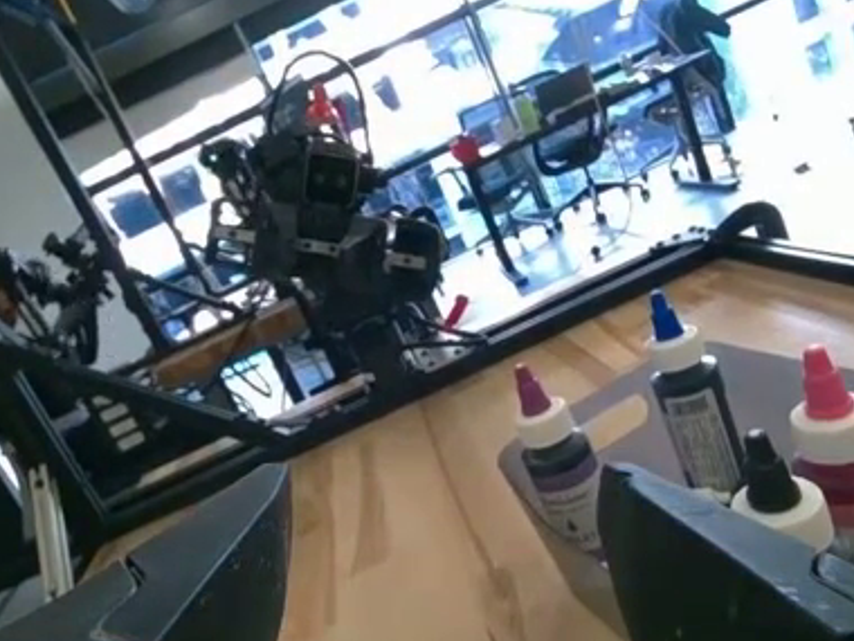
* **the red-labelled bottle at [848, 459] distance along gripper axis:** 5.3 inches
* **left/right shift for the red-labelled bottle at [848, 459]:** right 5.9 inches
